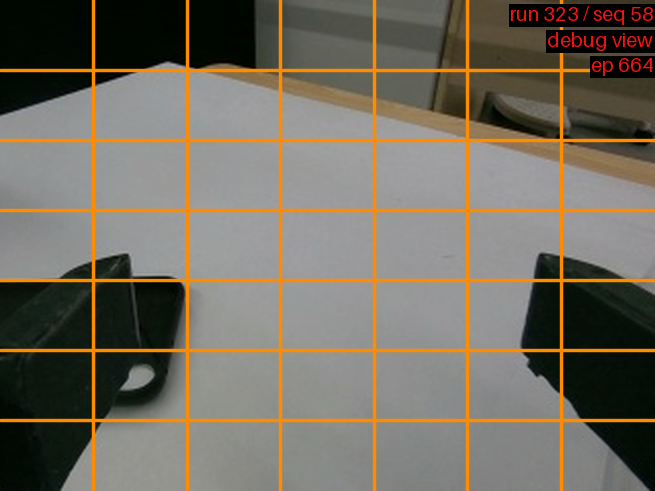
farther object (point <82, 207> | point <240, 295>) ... point <82, 207>
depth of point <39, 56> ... 106.2 cm
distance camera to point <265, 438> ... 18.4 cm
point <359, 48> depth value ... 150.9 cm
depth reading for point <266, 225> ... 30.3 cm
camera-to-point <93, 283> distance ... 7.6 cm
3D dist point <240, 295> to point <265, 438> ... 8.7 cm
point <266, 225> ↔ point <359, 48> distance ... 137.9 cm
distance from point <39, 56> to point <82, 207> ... 103.5 cm
